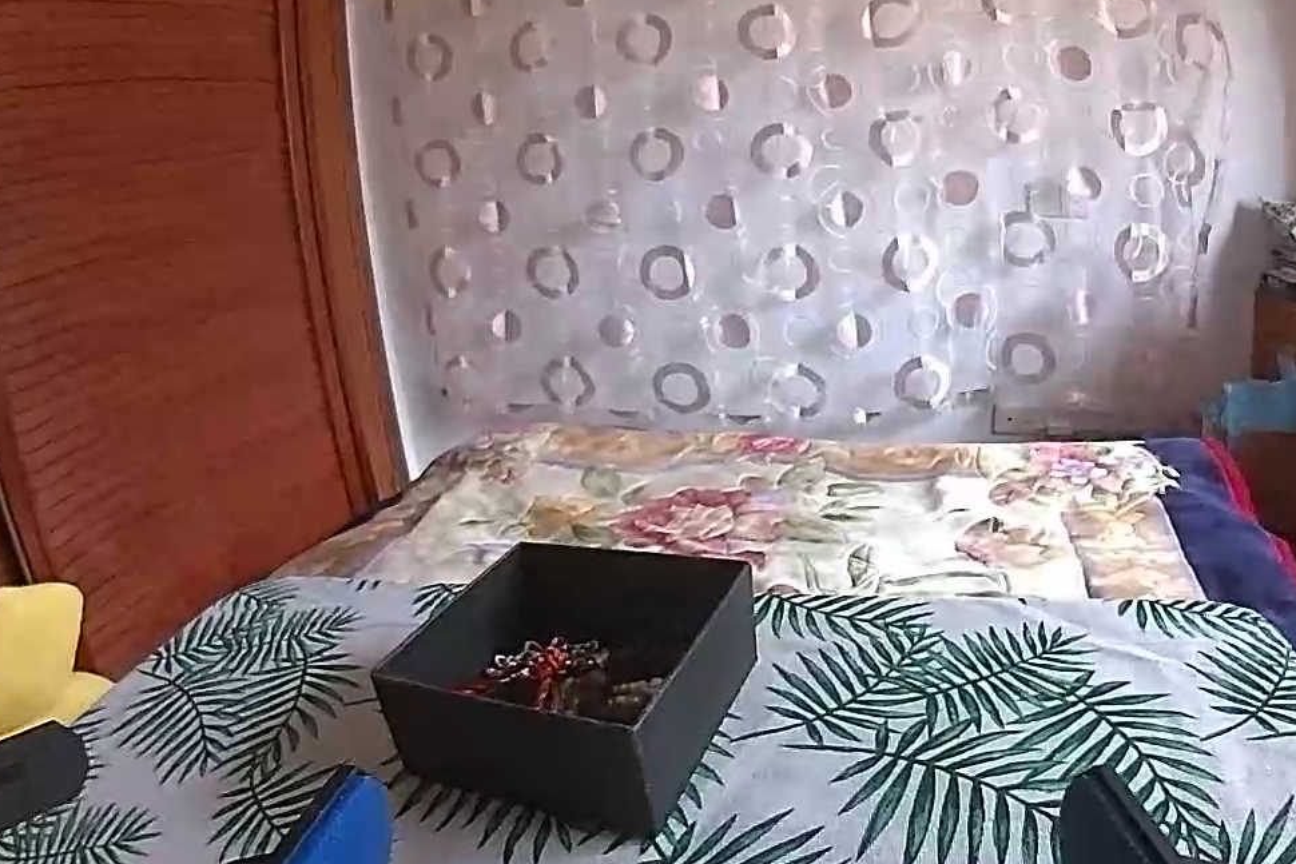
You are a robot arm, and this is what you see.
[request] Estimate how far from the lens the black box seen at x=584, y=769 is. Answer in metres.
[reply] 0.297 m.
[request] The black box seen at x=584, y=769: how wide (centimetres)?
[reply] 14.9 cm.
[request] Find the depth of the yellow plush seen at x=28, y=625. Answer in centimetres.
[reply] 53.5 cm.
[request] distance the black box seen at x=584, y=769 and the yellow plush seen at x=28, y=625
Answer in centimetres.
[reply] 61.6 cm.
